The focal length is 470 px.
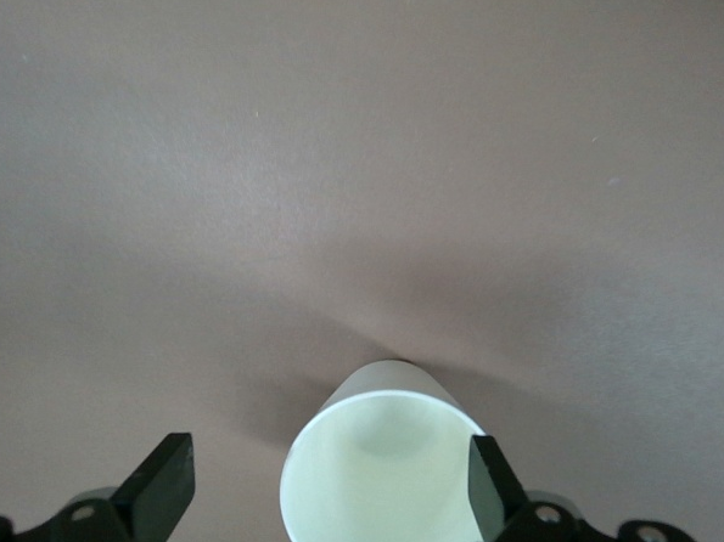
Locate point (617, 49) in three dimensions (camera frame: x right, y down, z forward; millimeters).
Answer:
(121, -105, 225)

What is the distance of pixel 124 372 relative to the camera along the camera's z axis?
24.5cm

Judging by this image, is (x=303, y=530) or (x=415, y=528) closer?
(x=303, y=530)

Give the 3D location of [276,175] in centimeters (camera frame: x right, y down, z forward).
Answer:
(-4.2, -4.7, 23.6)

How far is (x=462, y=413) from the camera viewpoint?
153 millimetres

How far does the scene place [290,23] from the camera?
0.231 metres

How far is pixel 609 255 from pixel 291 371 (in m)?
0.168

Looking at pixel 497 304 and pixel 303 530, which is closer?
pixel 303 530

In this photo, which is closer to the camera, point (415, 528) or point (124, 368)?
point (415, 528)

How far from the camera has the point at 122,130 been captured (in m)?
0.238

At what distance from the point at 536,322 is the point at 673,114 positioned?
0.388 ft

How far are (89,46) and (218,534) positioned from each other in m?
0.261

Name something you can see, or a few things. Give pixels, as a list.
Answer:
- cup (375, 484)

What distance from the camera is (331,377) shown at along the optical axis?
24.0cm

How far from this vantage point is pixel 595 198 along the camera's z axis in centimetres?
22.9

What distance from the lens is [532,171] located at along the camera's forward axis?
0.230 m

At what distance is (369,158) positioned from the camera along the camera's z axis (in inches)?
9.18

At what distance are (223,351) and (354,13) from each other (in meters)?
0.180
